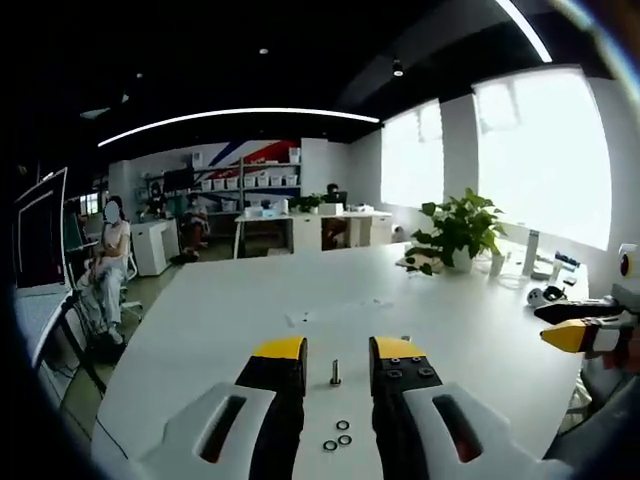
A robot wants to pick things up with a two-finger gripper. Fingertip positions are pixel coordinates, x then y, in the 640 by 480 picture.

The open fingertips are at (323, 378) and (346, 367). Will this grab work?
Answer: Yes

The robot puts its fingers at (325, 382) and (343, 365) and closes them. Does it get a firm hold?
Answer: Yes

